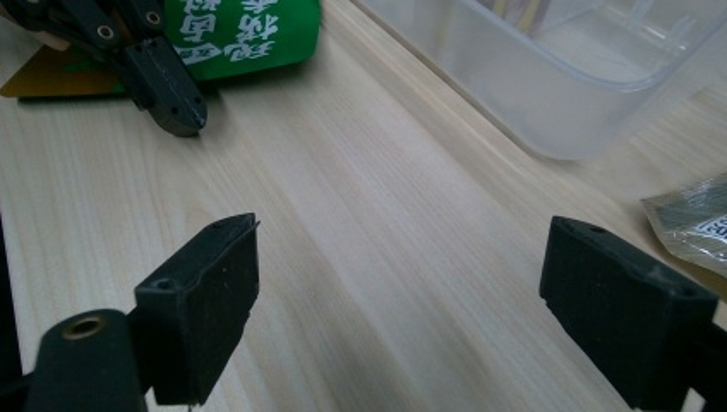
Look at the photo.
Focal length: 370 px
Question: How far into the scene is the point at (456, 83), counting from the camera, in centimeters? Leave out the unit.
Answer: 19.2

Question: Is the point at (174, 45) farther from the camera than the point at (638, 86), or is it the other way around?
Answer: point at (174, 45)

Question: The point at (62, 254) and the point at (671, 316): distance, in centimeters? Leave out the unit.
Answer: 19.2

Question: Depth of the point at (491, 373) from the viewer, in centimeters? Leave out the unit.
Answer: 12.4

Question: Need the farther of the point at (671, 316) and the point at (426, 347) from the camera.
Answer: point at (426, 347)

Question: What's the spatial distance between the point at (174, 45) and the point at (426, 347), in centimeters? Leave out the unit.
Answer: 17.7

Question: What's the distance between the point at (491, 373) and the point at (638, 86), in centimeters? Leave out the unit.
Answer: 10.7

